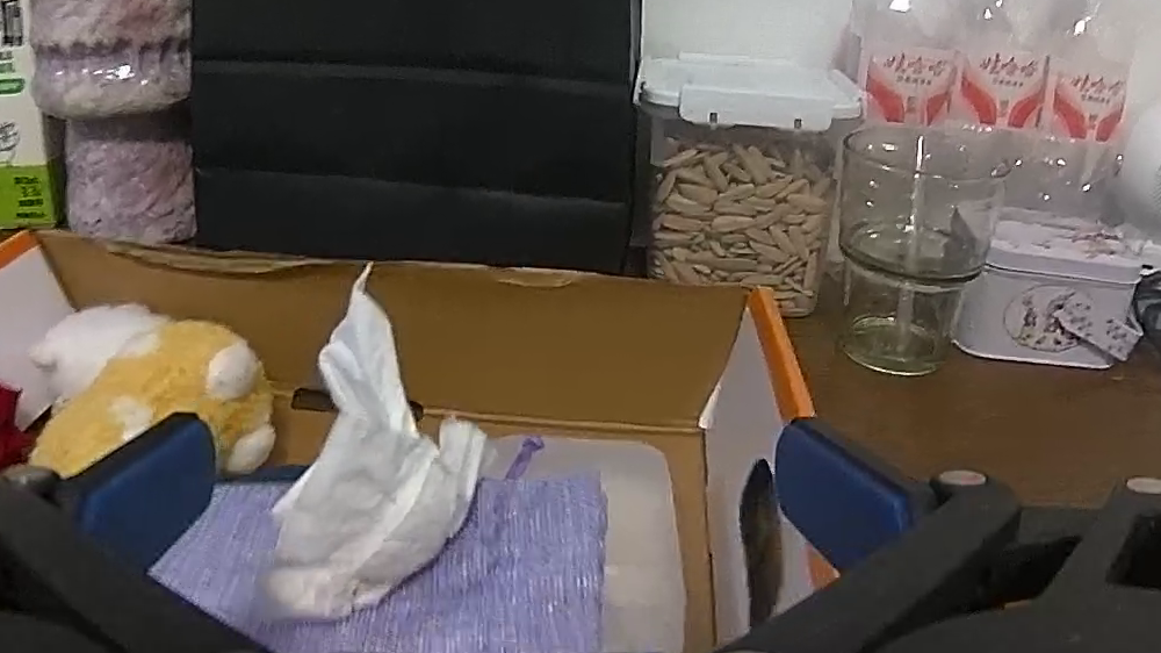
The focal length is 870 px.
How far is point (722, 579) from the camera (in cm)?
25.7
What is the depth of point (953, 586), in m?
0.069
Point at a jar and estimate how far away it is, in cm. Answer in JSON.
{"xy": [744, 136], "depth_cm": 42.9}
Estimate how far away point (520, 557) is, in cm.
21.0
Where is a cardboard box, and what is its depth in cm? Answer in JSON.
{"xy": [693, 372], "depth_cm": 34.4}
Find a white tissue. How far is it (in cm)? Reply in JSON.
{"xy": [383, 497], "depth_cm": 19.3}
